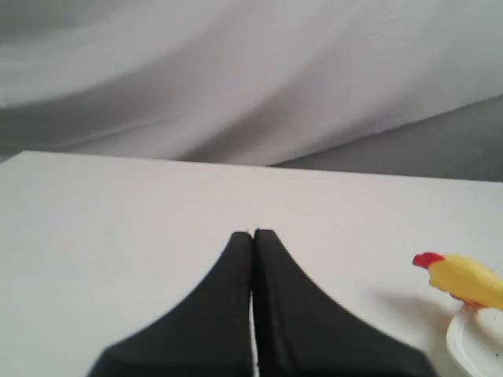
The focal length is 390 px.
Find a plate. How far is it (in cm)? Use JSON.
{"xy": [475, 330], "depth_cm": 36.7}
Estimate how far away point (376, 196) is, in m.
0.608
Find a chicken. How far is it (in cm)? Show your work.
Position in the image: (458, 275)
Endpoints: (452, 295), (470, 259)
Size in pixels = sqrt((470 - 452)**2 + (295 - 259)**2) = 40 px
Actual size ~ 3.9 cm
Depth = focal length * actual size / size in pixels = 390 * 3.9 / 40 = 38.0 cm
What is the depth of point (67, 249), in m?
0.473
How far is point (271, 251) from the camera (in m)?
0.100
